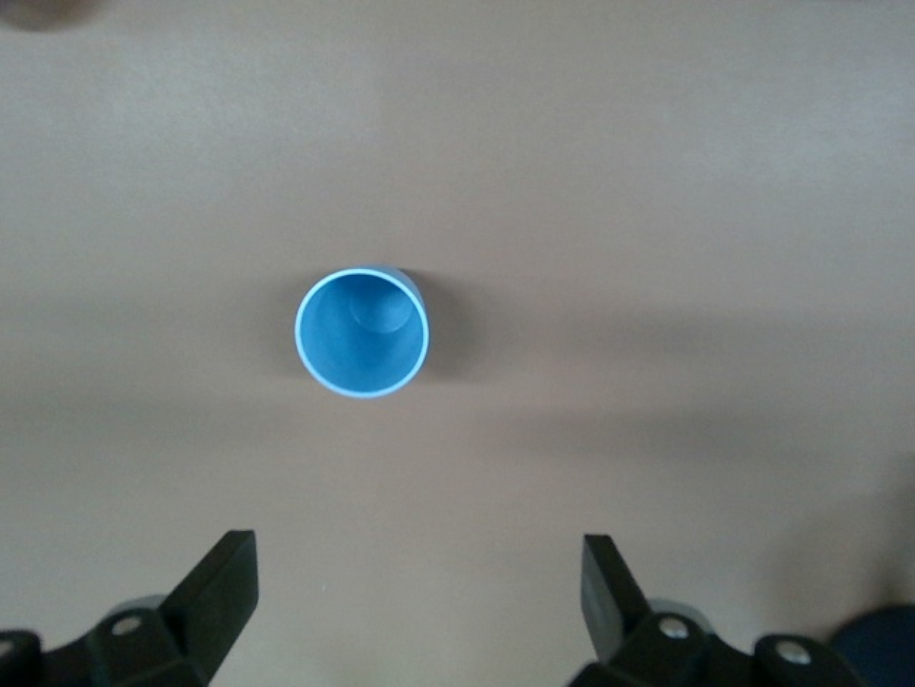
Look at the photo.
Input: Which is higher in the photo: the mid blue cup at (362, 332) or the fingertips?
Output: the mid blue cup at (362, 332)
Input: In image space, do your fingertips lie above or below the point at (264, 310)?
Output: below
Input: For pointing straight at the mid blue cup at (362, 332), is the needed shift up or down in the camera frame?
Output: up
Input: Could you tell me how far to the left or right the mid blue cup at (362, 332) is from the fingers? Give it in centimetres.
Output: left 6.2 centimetres
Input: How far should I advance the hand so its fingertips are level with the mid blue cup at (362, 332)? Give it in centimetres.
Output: 26.7 centimetres
